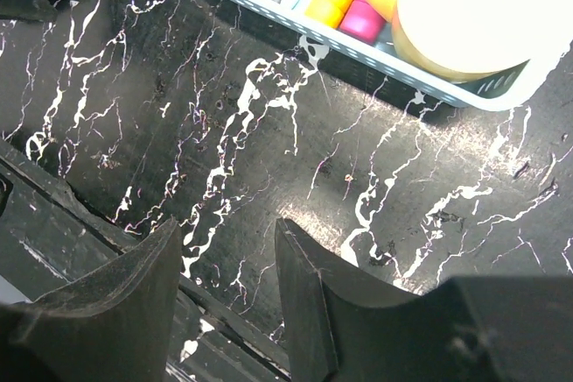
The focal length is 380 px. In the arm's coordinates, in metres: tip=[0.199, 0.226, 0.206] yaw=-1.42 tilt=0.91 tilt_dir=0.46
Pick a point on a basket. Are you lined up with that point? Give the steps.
Basket: pixel (496, 93)
Spot straight below the gripper: (302, 190)
Offset right in the picture: about 0.126 m
Offset up in the picture: about 0.062 m
Picture right, in the arm's axes = (cos(yaw), sin(yaw)) = (cos(-1.42), sin(-1.42)) = (0.150, -0.989)
Picture up, in the arm's axes = (-sin(yaw), cos(yaw)) = (0.989, 0.150)
Move = offset right * picture right + offset up * picture up = 0.126 * (0.150, -0.989) + 0.062 * (0.989, 0.150) = (0.080, -0.115) m
Goal = tip + move = (0.199, 0.226) + (0.080, -0.115) = (0.279, 0.111) m
Distance to move = sqrt(0.080^2 + (-0.115)^2) = 0.140 m
Lined up (within 0.02 m)? 0.140 >= 0.02, so no
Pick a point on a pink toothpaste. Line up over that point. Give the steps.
Pink toothpaste: pixel (362, 23)
Spot straight below the gripper: (302, 190)
Offset right in the picture: about 0.052 m
Offset up in the picture: about 0.127 m
Picture right, in the arm's axes = (cos(yaw), sin(yaw)) = (cos(-1.42), sin(-1.42)) = (0.150, -0.989)
Picture up, in the arm's axes = (-sin(yaw), cos(yaw)) = (0.989, 0.150)
Move = offset right * picture right + offset up * picture up = 0.052 * (0.150, -0.989) + 0.127 * (0.989, 0.150) = (0.133, -0.032) m
Goal = tip + move = (0.199, 0.226) + (0.133, -0.032) = (0.332, 0.194) m
Distance to move = sqrt(0.133^2 + (-0.032)^2) = 0.137 m
Lined up before the move (within 0.02 m)? 0.137 >= 0.02, so no
